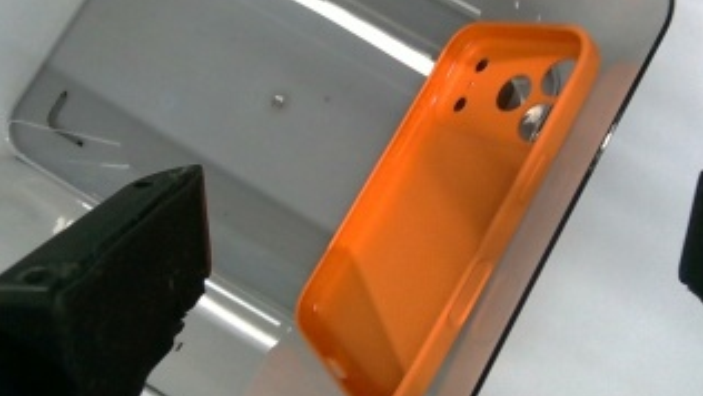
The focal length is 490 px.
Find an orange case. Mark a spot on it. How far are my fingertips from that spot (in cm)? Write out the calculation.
Where the fingertips would meet: pixel (433, 172), depth ~ 11.2 cm
Orange case: pixel (470, 154), depth ~ 19.7 cm
Ahead = object depth - fingertip depth = 19.7 - 11.2 = 8.5 cm
Right of the fingertips ~ 2.2 cm
Down from the fingertips ~ -0.2 cm
Straight-line distance = sqrt(ahead**2 + right**2 + down**2) = sqrt(8.5**2 + 2.2**2 + (-0.2)**2) = 8.8 cm
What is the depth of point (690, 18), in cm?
23.0
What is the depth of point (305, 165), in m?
0.225
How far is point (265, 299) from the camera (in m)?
0.218
